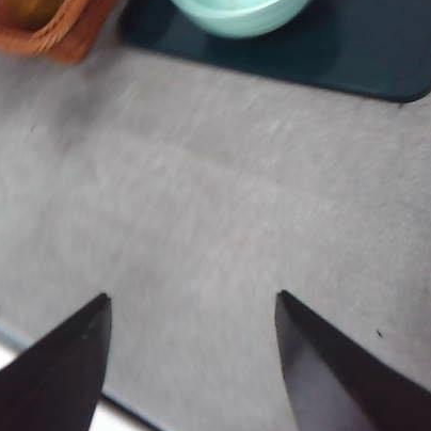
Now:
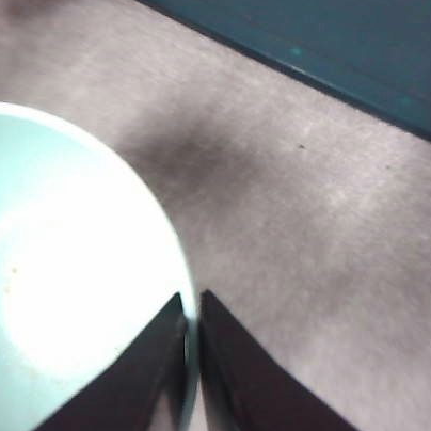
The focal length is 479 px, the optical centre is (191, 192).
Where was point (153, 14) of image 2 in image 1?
[163, 59]
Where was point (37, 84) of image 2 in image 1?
[104, 108]
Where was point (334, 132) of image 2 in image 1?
[267, 96]
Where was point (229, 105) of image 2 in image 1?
[210, 95]
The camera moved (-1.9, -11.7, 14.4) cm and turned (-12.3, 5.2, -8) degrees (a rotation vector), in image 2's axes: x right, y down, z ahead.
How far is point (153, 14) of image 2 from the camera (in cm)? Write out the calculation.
In image 1: (163, 59)
Lens distortion: small
With the camera's turn undone = (163, 59) rotated by (12.3, -5.2, 8) degrees = (143, -68)
Disparity in y = -68 - 14 = -82 px
Pixels from centre = -68 - 192 = -260 px
Depth = (focal length · move down - pixels from centre · move ahead) / disparity = (479 · (-11.7) - (-260) · 14.4) / (-82) = (-5604.3 - (-3744)) / (-82) = -1860.3 / (-82) = 22.7 cm
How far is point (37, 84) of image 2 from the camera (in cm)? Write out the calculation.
In image 1: (104, 108)
Lens distortion: small
With the camera's turn undone = (104, 108) rotated by (12.3, -5.2, 8) degrees = (72, -23)
Disparity in y = -23 - 84 = -107 px
Pixels from centre = -23 - 192 = -215 px
Depth = (focal length · move down - pixels from centre · move ahead) / disparity = (479 · (-11.7) - (-215) · 14.4) / (-107) = (-5604.3 - (-3096)) / (-107) = -2508.3 / (-107) = 23.4 cm
